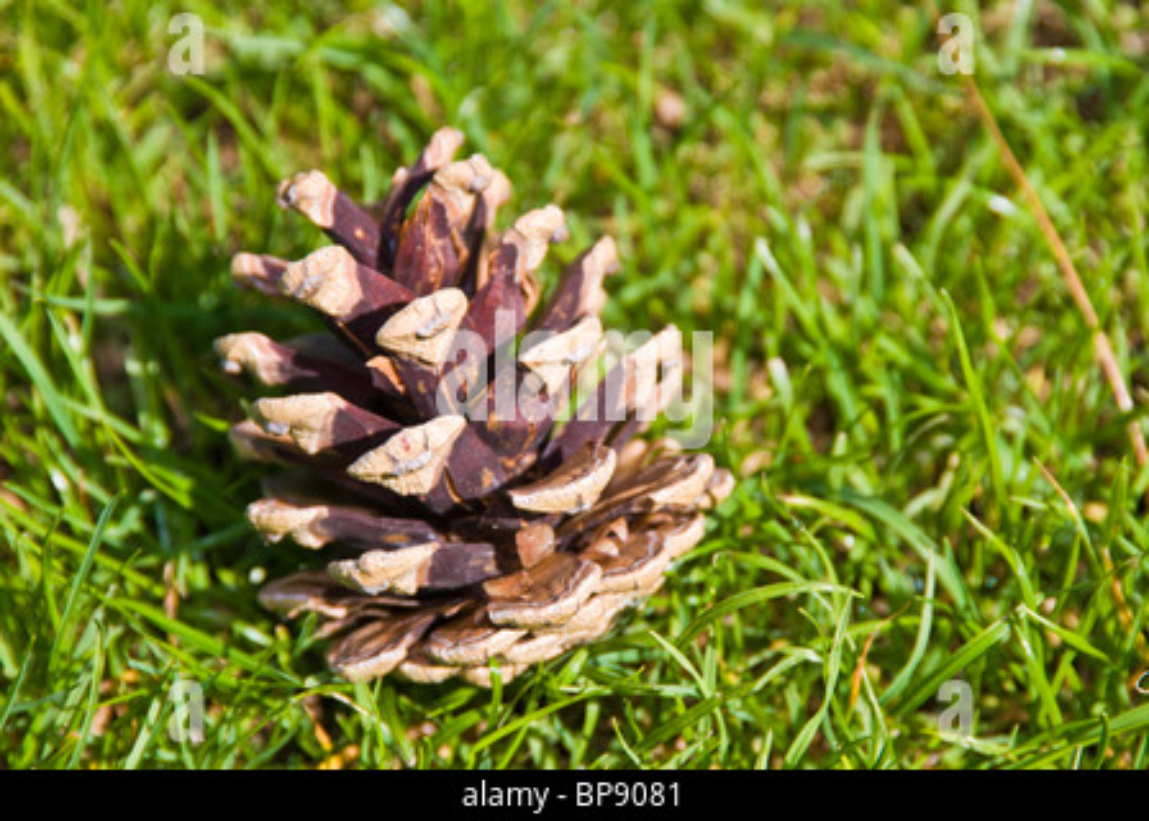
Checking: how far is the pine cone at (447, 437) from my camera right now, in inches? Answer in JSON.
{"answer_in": 7.3}

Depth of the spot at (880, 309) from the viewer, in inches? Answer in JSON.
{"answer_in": 9.6}

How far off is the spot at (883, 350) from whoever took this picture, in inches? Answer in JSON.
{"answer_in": 9.3}

